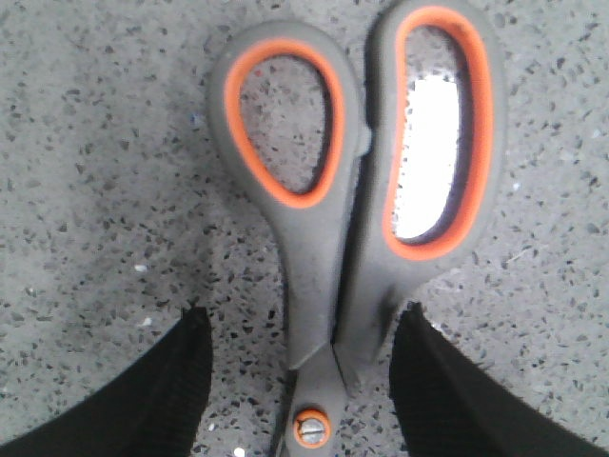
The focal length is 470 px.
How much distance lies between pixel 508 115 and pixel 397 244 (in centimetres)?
4.8

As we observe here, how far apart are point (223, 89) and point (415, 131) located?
0.05m

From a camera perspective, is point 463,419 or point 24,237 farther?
point 24,237

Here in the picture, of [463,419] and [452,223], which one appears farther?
[452,223]

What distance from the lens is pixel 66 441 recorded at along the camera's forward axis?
62 millimetres

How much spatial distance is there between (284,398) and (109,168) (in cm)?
8.5

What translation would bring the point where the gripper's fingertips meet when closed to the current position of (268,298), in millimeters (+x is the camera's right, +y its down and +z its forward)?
(-10, -7, 23)

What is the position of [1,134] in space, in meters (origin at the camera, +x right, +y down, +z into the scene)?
(-0.086, -0.021, 0.134)

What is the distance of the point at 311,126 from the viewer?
13.3cm

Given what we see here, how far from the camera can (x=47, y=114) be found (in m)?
0.13

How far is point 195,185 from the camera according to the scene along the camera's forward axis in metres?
0.14

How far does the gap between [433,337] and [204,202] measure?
7.3 cm

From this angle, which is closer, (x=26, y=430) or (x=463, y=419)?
(x=463, y=419)

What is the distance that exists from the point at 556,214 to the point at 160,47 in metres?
0.12

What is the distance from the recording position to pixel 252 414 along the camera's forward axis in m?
0.14

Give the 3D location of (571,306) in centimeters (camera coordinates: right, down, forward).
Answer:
(7.7, 2.8, 13.7)

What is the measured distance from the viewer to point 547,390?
14.0 centimetres

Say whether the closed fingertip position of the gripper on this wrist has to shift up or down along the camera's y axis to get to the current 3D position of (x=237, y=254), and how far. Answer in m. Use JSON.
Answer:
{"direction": "up", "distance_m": 0.020}

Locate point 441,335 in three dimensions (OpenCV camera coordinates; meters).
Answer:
(0.029, 0.027, 0.101)

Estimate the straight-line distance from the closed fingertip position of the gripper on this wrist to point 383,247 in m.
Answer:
0.03

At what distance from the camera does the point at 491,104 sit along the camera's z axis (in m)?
0.12

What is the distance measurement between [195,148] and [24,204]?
52 mm

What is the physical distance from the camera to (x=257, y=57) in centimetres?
12.4

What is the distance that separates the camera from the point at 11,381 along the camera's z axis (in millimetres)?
142

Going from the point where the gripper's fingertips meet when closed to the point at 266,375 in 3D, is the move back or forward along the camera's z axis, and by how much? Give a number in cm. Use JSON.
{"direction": "forward", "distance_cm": 2.5}
